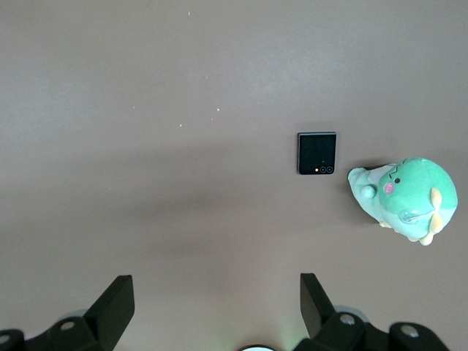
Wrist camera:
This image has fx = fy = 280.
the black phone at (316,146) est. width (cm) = 7
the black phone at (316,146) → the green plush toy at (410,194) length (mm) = 196
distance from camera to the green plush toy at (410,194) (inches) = 16
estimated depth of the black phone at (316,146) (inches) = 22
